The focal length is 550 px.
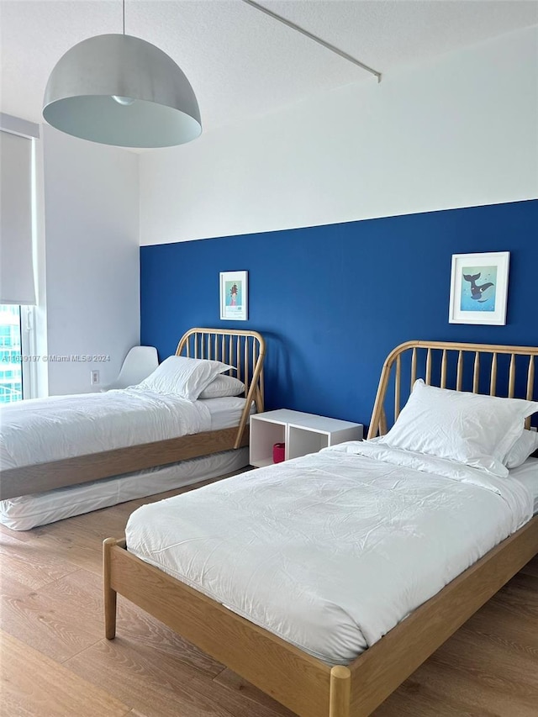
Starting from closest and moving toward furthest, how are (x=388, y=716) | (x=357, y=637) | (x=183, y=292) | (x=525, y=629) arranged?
(x=357, y=637) < (x=388, y=716) < (x=525, y=629) < (x=183, y=292)

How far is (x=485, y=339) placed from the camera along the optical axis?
3.01m

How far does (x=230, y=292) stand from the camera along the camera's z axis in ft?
14.4

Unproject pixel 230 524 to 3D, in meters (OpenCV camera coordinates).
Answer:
(-0.13, 0.56, 1.84)

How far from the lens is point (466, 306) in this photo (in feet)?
10.0

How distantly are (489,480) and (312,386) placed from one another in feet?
5.80

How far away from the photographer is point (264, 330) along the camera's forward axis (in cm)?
417

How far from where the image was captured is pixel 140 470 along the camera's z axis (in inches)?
137

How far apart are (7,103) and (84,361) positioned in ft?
6.72

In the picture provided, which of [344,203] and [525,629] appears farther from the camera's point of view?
[344,203]

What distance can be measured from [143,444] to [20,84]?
245 cm

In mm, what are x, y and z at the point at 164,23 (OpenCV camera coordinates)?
(-528, -1688, 2760)

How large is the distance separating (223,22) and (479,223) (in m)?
1.69

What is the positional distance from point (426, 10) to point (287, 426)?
238 cm

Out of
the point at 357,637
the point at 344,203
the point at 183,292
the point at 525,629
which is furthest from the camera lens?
the point at 183,292

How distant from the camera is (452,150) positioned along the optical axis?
3078mm

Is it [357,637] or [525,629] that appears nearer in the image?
[357,637]

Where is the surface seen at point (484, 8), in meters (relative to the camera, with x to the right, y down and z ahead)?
(1.02, -1.66, 2.59)

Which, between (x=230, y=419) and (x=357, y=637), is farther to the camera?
(x=230, y=419)

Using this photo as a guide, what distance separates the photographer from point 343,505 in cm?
204

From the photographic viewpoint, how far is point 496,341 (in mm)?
2963

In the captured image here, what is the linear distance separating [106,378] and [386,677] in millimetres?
3988

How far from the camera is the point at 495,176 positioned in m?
2.92
